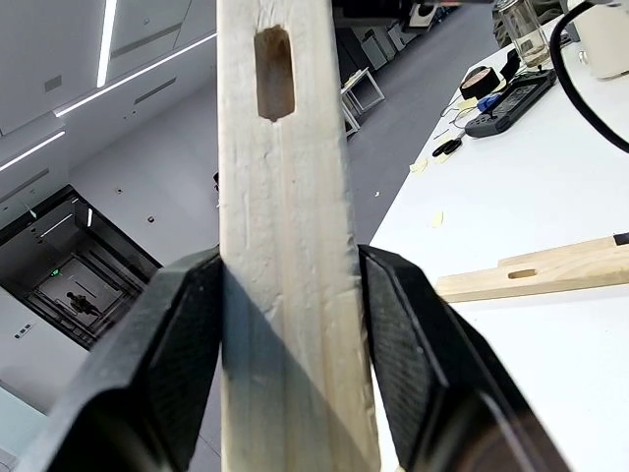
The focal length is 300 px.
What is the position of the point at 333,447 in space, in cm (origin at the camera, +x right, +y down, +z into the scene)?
(0.5, 4.8, 7.1)

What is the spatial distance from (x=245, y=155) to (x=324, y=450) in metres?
0.081

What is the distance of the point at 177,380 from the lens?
0.061 metres

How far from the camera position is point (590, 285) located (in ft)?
1.041

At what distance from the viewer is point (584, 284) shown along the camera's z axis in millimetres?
320

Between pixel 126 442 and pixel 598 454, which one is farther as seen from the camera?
pixel 598 454

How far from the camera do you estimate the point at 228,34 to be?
0.096 m

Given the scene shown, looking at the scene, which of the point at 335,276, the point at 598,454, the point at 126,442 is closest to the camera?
the point at 126,442

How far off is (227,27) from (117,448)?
0.117m

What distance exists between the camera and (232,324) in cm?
7.8

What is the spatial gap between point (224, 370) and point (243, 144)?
0.064 metres

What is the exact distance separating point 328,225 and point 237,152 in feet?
0.116

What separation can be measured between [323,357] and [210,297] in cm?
3.2

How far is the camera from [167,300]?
0.201ft

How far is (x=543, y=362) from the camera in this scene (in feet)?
0.967

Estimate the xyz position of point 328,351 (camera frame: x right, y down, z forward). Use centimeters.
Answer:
(0.4, 2.6, 7.5)

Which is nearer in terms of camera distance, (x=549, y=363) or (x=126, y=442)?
(x=126, y=442)

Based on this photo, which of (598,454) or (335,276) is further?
(598,454)

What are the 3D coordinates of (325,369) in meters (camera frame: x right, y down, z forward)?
(0.004, 0.030, 0.074)

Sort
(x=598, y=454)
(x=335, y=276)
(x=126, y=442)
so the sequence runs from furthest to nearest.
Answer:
(x=598, y=454)
(x=335, y=276)
(x=126, y=442)

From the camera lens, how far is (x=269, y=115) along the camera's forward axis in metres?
0.097

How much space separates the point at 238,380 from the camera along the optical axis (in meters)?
0.075

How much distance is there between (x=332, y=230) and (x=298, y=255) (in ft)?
0.038
